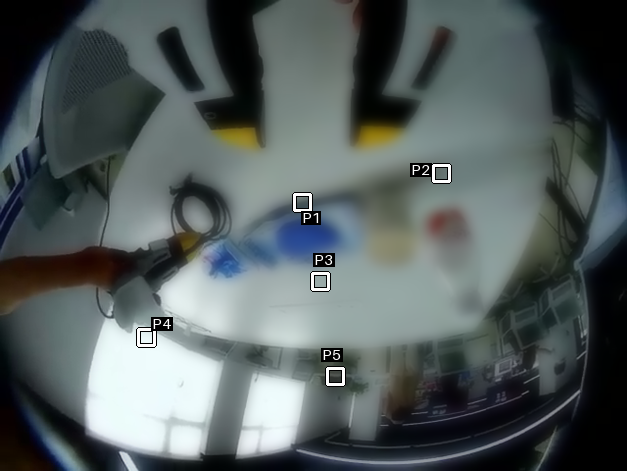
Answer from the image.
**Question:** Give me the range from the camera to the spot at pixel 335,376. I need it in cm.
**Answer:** 288.8 cm

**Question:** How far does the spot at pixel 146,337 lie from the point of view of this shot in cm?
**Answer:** 160.7 cm

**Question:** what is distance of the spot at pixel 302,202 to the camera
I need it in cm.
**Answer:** 28.9 cm

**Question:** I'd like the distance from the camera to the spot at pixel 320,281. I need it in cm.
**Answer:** 44.8 cm

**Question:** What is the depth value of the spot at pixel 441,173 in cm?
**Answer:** 21.2 cm

